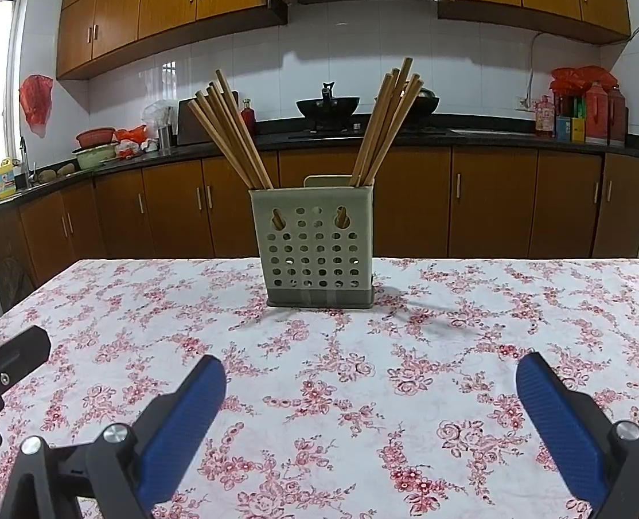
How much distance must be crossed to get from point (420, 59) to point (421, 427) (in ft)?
6.520

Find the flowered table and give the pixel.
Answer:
[546, 346]

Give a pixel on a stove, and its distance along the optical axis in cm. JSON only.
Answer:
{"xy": [327, 133], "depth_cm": 154.2}

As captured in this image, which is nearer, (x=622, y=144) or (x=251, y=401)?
(x=251, y=401)

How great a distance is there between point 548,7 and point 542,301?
5.752 feet

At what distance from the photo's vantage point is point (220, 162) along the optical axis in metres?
1.525

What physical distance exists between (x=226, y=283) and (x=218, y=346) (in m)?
0.151

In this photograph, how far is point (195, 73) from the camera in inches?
75.45

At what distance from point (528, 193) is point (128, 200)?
6.502 ft

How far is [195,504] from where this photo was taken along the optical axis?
0.179 metres

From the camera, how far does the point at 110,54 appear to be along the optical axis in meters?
1.620

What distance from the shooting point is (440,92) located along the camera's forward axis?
5.726ft

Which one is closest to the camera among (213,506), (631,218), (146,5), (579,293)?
(213,506)

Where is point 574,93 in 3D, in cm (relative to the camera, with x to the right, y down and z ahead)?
(138.8, -95.8, 142.9)

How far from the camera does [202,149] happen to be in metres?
1.581

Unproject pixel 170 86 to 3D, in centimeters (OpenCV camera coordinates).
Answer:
(-101.2, -110.9, 196.8)

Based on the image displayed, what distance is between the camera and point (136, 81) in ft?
6.503

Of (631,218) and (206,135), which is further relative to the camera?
(206,135)

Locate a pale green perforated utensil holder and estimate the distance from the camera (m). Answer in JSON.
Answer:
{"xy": [316, 249], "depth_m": 0.382}

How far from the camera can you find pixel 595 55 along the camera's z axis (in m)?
1.431
